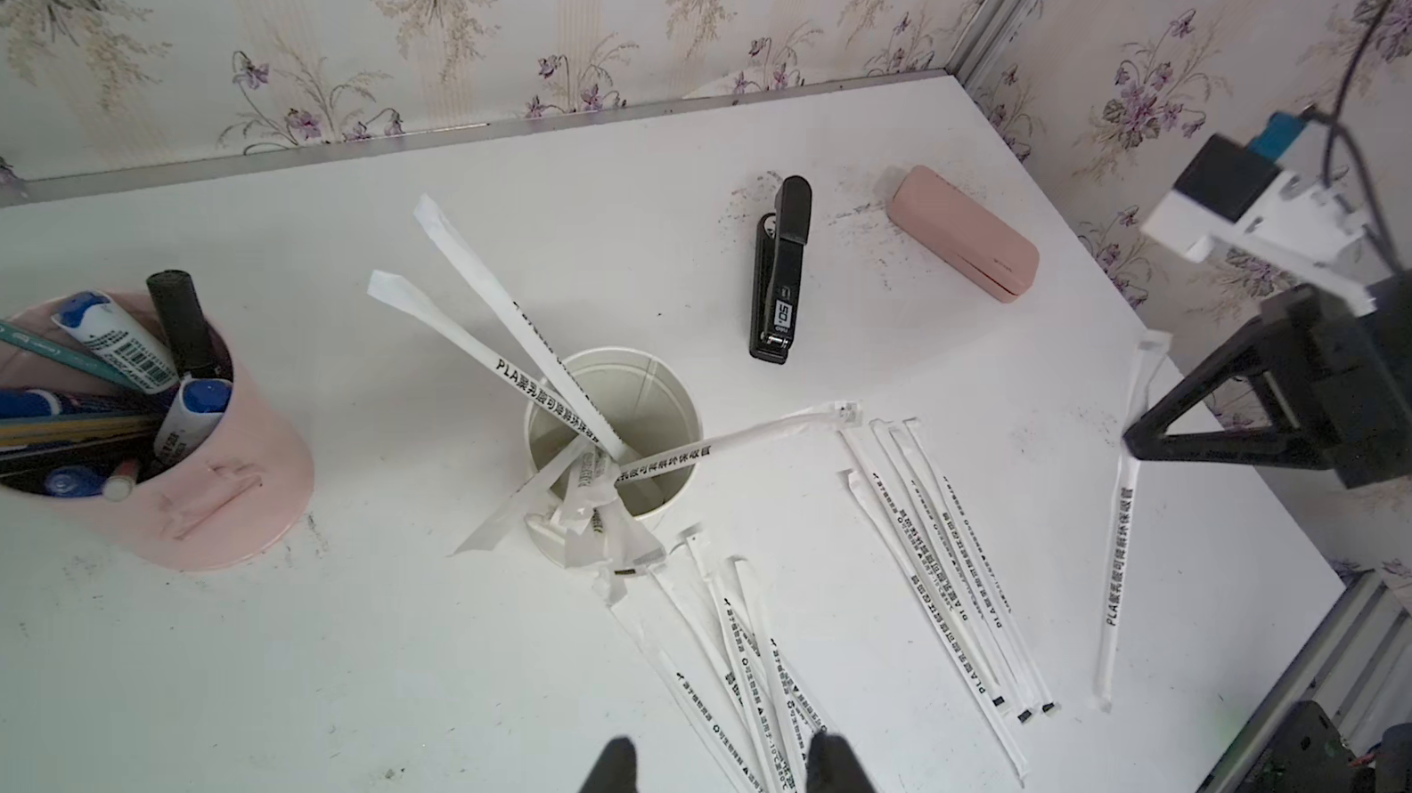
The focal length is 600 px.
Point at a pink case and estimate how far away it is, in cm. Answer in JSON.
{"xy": [936, 214], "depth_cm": 61.0}
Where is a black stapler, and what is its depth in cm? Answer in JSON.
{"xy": [781, 231], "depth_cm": 49.8}
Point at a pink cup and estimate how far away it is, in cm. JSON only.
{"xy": [224, 503], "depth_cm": 28.2}
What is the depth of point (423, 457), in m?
0.388
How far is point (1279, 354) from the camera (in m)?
0.264
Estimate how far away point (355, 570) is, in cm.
35.1
